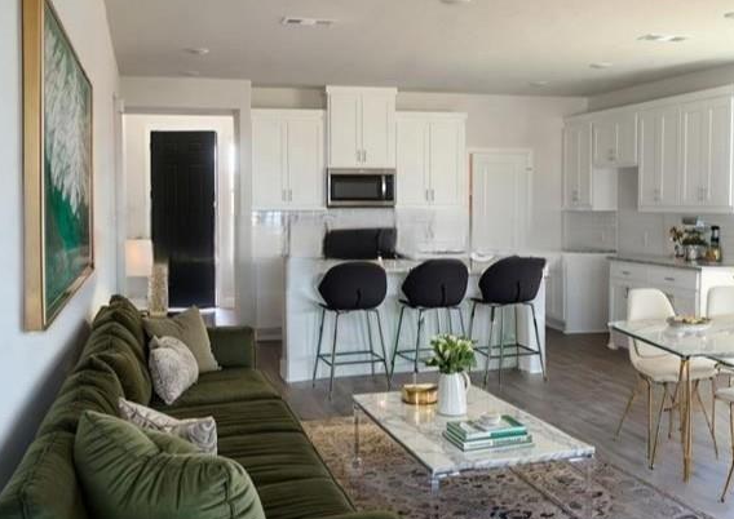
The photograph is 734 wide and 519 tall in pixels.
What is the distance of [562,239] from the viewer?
8669 millimetres

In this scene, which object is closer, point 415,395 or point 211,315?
point 415,395

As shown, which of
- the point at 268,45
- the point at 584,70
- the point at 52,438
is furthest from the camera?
the point at 584,70

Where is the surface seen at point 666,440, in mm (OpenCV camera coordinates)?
(1699, 1030, 4304)

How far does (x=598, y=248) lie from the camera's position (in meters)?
8.31

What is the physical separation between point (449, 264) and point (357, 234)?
7.05 feet

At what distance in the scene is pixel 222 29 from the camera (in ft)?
16.3

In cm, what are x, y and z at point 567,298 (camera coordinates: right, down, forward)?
(207, 40, 776)

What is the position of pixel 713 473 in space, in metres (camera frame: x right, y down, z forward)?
(1.74, 1.07, 3.81)

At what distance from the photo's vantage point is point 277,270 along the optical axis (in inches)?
303

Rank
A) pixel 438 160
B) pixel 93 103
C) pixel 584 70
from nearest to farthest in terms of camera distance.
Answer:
pixel 93 103, pixel 584 70, pixel 438 160

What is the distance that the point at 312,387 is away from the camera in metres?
5.61

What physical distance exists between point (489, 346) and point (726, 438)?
6.35ft

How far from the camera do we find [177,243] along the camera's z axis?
9.45 metres

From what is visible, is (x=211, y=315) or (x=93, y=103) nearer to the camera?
(x=93, y=103)

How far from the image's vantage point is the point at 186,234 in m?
9.47

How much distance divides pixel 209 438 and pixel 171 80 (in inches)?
216

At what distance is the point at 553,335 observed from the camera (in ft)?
25.4

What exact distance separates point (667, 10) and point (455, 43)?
1510mm

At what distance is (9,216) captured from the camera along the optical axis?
1.77 m

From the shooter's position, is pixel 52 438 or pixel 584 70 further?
pixel 584 70

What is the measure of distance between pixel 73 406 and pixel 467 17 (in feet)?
11.6

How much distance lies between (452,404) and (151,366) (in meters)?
1.41
